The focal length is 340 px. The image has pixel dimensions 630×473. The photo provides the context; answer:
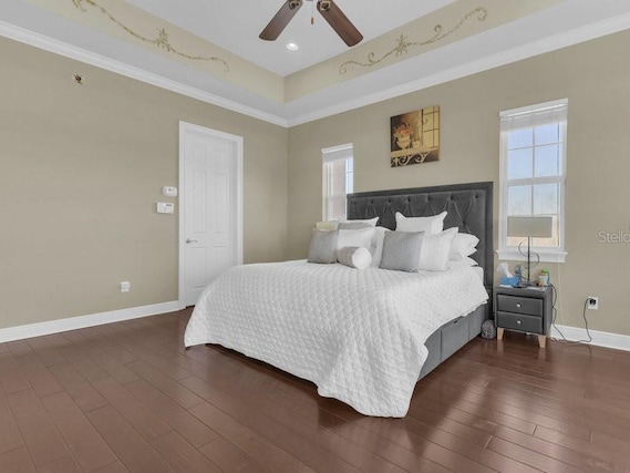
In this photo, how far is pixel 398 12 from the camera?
11.1ft

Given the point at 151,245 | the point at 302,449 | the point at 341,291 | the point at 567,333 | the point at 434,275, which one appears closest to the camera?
the point at 302,449

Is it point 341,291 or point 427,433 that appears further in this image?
point 341,291

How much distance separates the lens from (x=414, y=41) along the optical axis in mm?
3553

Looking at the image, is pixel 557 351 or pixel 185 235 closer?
pixel 557 351

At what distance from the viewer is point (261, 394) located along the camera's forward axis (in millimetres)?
2134

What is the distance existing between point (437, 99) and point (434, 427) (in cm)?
351

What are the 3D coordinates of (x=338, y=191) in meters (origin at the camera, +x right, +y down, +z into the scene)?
(0.35, -0.69, 5.09)

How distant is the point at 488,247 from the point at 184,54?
3931 mm

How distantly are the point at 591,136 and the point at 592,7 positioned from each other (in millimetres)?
1044

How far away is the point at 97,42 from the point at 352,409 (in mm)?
3985

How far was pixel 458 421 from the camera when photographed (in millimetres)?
1840

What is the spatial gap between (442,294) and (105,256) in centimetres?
347

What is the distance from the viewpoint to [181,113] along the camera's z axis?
4.30 metres

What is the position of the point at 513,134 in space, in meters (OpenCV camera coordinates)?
(2.07, -1.06, 3.53)

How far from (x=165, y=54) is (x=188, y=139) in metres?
1.07

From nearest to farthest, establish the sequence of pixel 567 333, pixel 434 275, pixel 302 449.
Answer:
1. pixel 302 449
2. pixel 434 275
3. pixel 567 333

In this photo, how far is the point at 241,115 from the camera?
5.00 m

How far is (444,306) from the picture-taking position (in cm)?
250

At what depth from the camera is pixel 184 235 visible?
4.36m

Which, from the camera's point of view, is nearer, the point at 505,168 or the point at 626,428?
the point at 626,428

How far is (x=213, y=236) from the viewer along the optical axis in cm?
475

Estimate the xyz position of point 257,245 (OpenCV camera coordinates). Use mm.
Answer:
(-907, 140, 5263)
